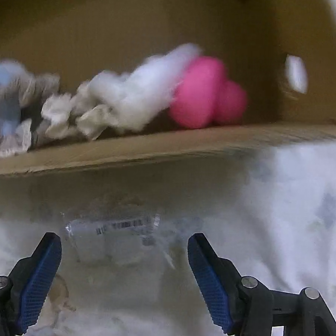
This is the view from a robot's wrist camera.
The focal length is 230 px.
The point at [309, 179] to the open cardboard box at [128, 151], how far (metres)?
about 0.126 m

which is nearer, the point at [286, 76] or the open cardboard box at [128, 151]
the open cardboard box at [128, 151]

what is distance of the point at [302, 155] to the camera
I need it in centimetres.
about 13.7 cm

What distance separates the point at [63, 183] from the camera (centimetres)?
about 15.8 cm

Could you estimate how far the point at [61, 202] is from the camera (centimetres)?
about 15.5 cm

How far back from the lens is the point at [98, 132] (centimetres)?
about 13.6 cm

